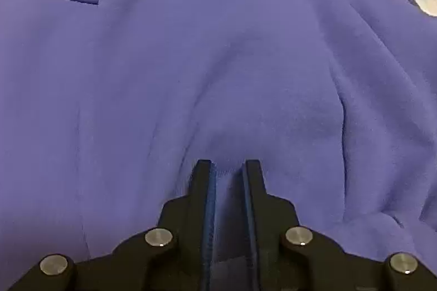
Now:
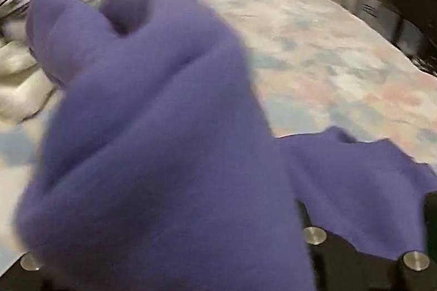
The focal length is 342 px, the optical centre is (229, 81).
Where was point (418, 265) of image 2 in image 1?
on the gripper
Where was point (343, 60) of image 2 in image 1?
out of view
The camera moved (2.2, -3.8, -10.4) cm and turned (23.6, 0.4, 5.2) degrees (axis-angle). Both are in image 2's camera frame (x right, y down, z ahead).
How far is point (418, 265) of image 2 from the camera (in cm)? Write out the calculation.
Same point in image 1: it moves with the camera, so can't triangulate
Depth by eye ≈ 6.4 cm
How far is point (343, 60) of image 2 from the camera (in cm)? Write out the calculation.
Same point in image 1: out of view, so can't triangulate
Depth by eye ≈ 74.4 cm
